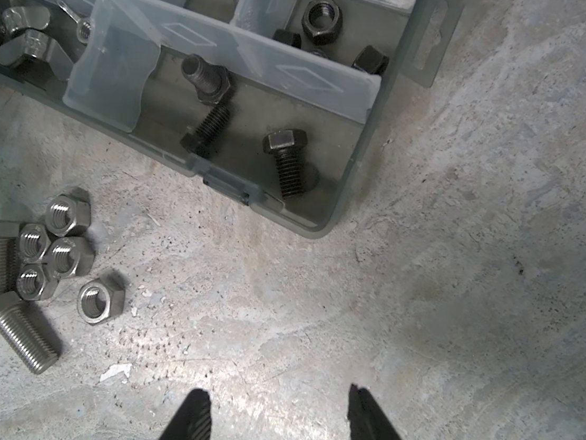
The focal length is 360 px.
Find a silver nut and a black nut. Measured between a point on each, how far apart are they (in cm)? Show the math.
Silver nut: at (70, 255), depth ~ 22.6 cm
Black nut: at (323, 15), depth ~ 20.9 cm
Offset in the image plane ~ 20.7 cm
Depth offset = 22.6 - 20.9 = 1.7 cm
Straight-line distance = sqrt(offset in the image plane**2 + depth offset**2) = sqrt(20.7**2 + 1.7**2) = 20.8 cm
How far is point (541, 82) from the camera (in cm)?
18.5
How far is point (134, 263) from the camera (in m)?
0.22
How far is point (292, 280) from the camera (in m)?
0.20
